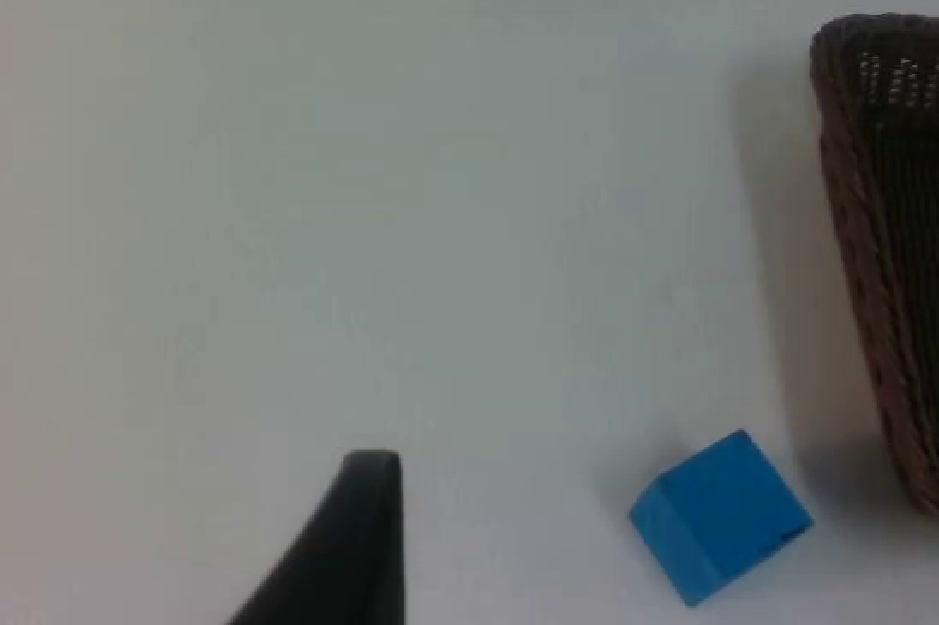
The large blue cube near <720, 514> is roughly 3 inches across.
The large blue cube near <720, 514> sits 17 inches from the camera.
